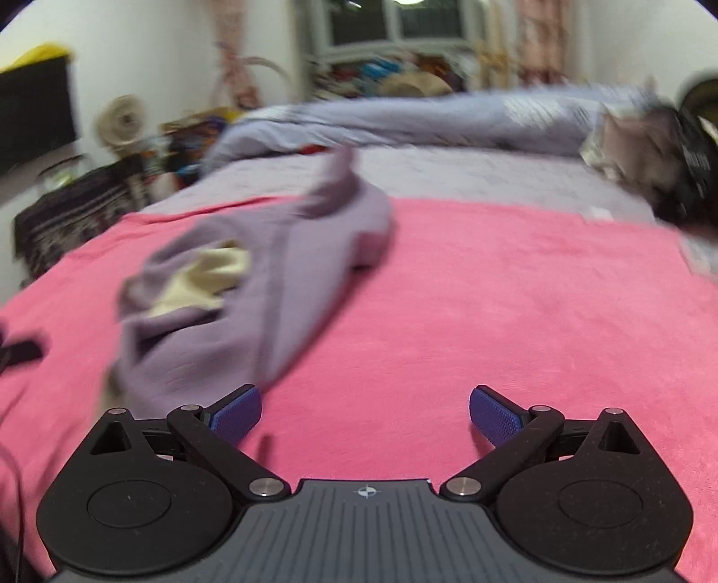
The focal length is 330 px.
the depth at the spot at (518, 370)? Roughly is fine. 20 centimetres
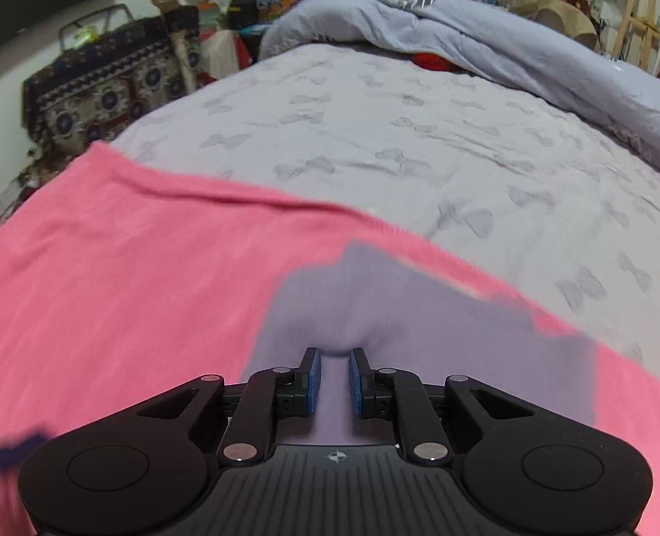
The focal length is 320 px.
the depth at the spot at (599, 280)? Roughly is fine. 22 centimetres
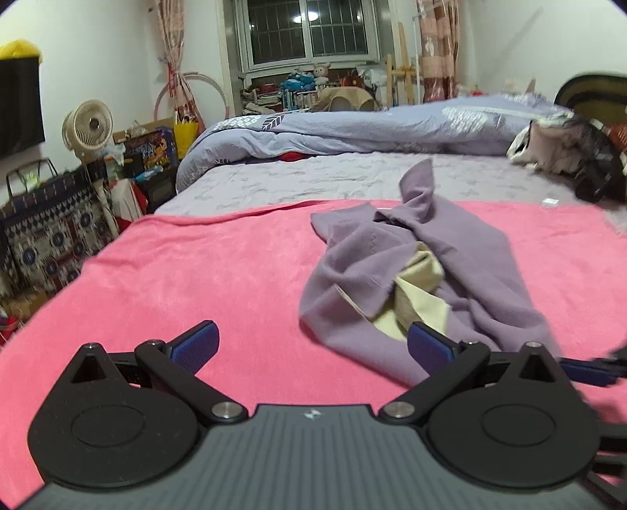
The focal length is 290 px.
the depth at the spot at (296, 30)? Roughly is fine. 245 centimetres
